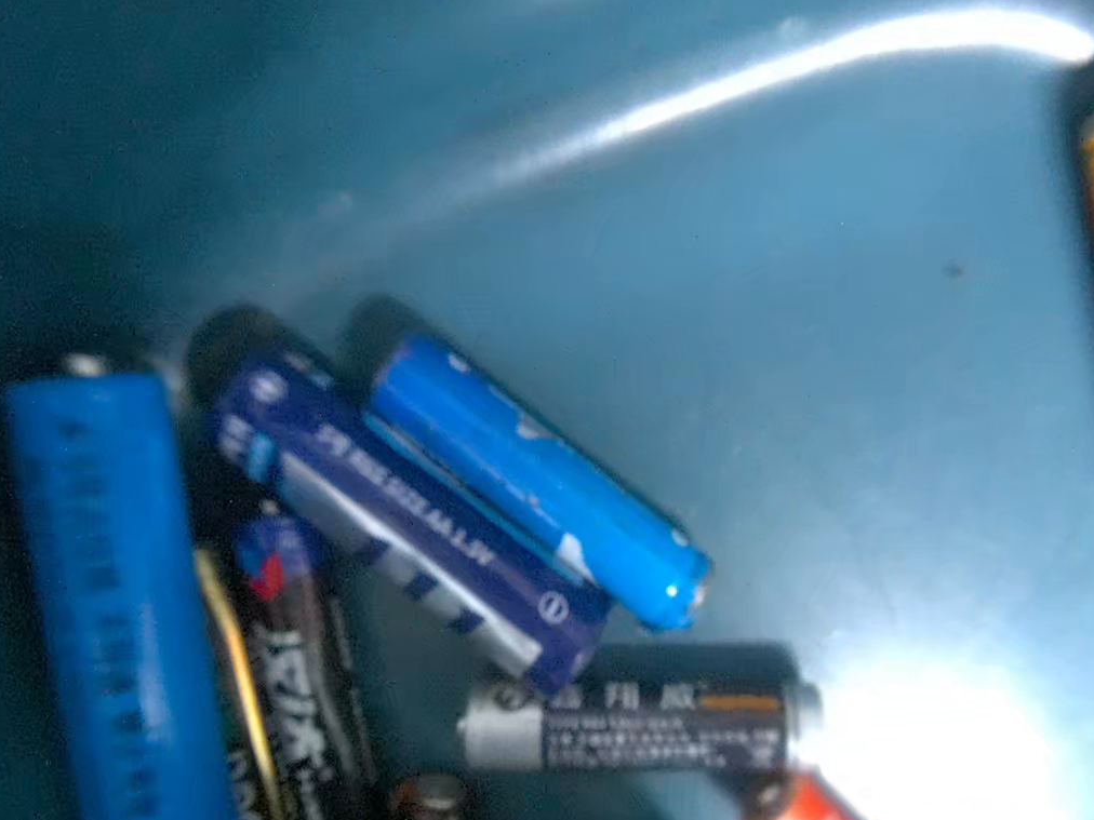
Depth to the dark battery at pixel column 611, row 722, please.
8.7 cm
Report the longest visible dimension of the dark battery at pixel column 611, row 722.
4.3 cm
